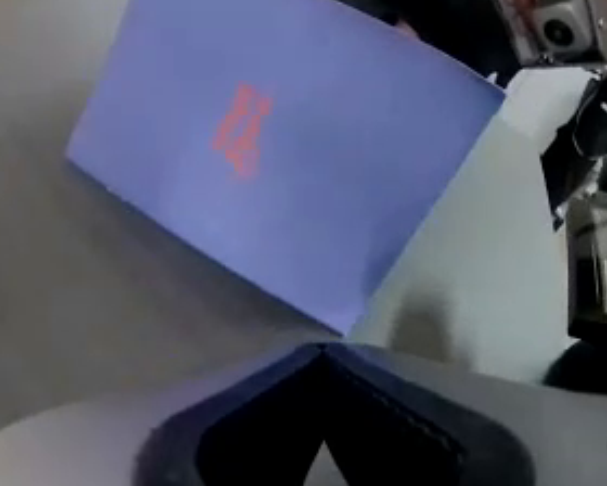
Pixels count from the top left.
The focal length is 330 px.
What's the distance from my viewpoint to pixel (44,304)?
14.3 cm.
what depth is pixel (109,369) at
Roughly 14.0 cm from the viewpoint.
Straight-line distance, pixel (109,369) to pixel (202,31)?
Estimated: 18.0 cm.
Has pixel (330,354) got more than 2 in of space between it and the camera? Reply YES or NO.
YES
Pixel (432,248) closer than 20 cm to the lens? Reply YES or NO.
NO
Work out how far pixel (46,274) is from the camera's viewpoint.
I'd say 15.1 cm.
